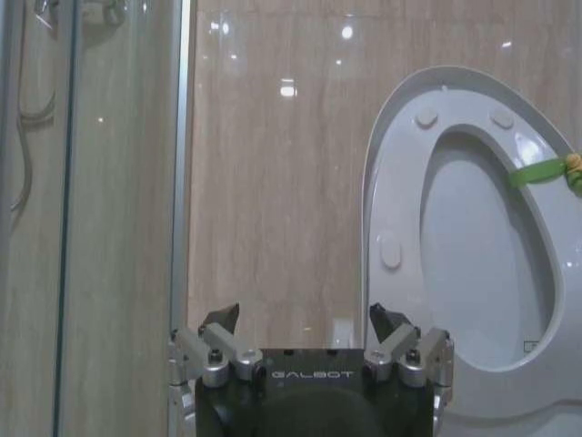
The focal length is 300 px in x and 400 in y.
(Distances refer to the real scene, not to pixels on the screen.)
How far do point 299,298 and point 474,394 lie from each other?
42.2 cm

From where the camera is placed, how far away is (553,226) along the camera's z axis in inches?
18.02

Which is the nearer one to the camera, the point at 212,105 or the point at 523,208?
the point at 523,208

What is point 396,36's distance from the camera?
2.606 feet

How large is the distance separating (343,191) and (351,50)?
28.7 cm

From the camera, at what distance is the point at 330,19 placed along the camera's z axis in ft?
2.593

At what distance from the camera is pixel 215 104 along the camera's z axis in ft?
2.520

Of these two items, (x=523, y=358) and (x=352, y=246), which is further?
(x=352, y=246)

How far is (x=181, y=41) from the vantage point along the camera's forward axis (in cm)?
74.5

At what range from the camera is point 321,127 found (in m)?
0.779

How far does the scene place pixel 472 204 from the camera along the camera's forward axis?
505 millimetres

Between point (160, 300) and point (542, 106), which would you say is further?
point (542, 106)

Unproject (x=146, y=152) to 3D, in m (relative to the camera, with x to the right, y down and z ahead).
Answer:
(-0.352, -0.137, 0.716)

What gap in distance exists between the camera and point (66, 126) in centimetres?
38.4

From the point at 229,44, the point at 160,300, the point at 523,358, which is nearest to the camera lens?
the point at 523,358

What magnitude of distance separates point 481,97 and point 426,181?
16.2 centimetres

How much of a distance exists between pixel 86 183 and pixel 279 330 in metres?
0.541

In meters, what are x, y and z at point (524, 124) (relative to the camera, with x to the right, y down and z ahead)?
(0.400, -0.135, 0.507)

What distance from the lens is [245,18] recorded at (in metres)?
0.784

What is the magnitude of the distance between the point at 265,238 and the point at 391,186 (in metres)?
0.369

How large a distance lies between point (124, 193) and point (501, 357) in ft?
2.605

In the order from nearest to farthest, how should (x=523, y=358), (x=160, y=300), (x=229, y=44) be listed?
(x=523, y=358) < (x=160, y=300) < (x=229, y=44)

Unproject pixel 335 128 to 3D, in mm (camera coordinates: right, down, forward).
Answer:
(112, -195, 781)
